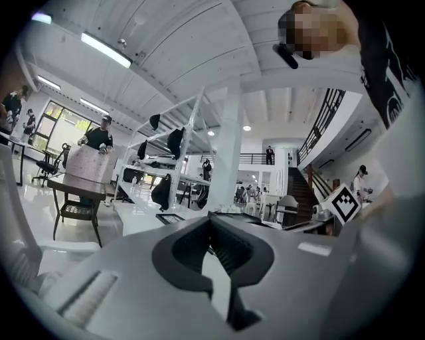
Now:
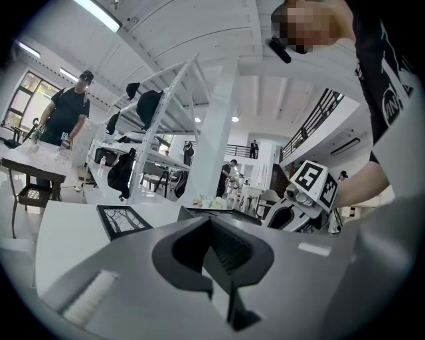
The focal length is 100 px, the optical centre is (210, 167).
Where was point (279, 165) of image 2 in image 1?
[297, 168]
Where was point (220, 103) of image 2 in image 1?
[229, 126]
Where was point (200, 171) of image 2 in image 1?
[218, 185]
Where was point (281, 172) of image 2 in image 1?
[300, 175]
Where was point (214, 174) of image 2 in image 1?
[230, 186]
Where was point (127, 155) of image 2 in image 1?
[164, 178]
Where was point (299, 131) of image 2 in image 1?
[312, 131]
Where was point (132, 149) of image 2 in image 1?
[168, 174]
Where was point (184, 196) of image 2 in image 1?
[206, 207]
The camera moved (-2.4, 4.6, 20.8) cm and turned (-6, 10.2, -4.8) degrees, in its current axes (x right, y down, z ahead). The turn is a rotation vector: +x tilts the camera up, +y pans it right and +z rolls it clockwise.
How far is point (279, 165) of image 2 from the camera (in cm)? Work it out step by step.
Match in image 1: (297, 168)
Lens distortion: too large to triangulate
Estimated depth ≈ 562.4 cm
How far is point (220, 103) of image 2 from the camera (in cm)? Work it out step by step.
Match in image 1: (229, 126)
Lens distortion: too large to triangulate
Estimated depth ≈ 93.2 cm
